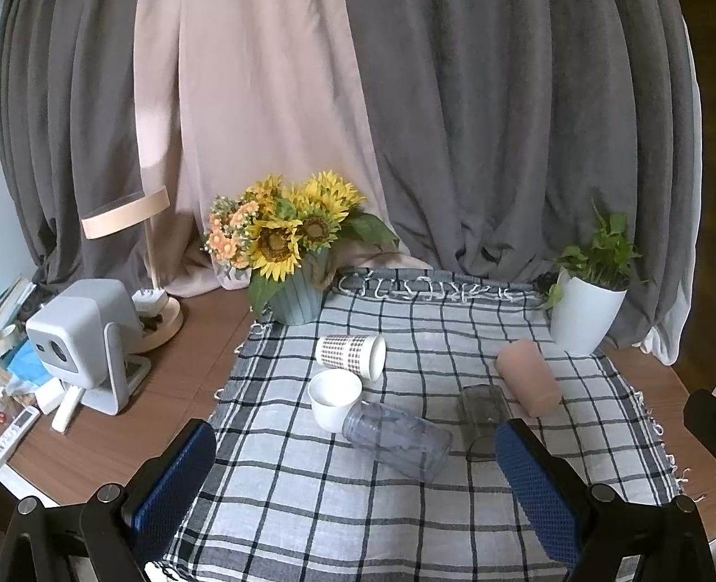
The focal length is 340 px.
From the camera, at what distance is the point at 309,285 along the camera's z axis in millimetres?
613

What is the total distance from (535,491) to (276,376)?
1.624 feet

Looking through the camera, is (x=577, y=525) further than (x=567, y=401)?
No

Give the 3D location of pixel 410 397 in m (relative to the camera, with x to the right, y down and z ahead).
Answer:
(0.079, 0.158, 0.490)

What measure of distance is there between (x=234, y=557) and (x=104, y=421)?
1.103 ft

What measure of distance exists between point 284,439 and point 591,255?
1.899 feet

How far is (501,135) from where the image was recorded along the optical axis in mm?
574

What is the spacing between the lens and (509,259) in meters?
0.664

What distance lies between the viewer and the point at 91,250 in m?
0.692

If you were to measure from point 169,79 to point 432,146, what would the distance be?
0.557 metres

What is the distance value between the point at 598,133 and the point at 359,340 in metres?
0.587

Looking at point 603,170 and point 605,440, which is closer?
point 605,440

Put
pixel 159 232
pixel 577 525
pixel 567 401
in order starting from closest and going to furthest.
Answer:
pixel 577 525 → pixel 567 401 → pixel 159 232

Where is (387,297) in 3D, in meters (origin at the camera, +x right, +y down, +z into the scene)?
(0.065, 0.015, 0.736)

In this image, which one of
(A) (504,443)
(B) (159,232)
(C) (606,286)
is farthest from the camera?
(B) (159,232)

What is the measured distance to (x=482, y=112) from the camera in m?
0.544

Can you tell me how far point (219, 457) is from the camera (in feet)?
1.262

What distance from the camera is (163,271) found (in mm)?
756

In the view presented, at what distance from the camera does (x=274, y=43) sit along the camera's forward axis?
1.675ft

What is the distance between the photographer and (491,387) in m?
0.499

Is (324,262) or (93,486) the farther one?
(324,262)

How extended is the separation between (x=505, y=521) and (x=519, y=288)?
0.533 metres

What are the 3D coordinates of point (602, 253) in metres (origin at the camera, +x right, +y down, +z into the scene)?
(0.421, -0.076, 0.477)
